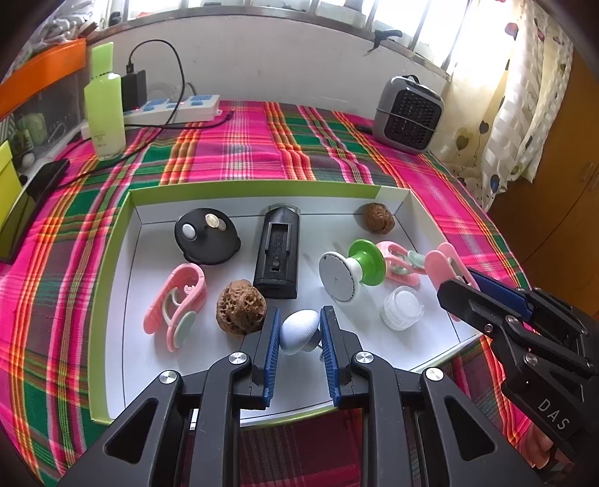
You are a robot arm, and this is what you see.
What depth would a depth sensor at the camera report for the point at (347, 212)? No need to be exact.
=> 20 cm
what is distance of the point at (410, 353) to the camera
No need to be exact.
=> 13 cm
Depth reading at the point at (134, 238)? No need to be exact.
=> 14 cm
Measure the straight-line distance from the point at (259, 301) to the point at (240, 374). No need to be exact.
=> 5 cm
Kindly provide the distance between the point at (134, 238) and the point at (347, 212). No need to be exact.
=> 17 cm
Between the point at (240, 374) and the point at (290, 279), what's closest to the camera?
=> the point at (240, 374)
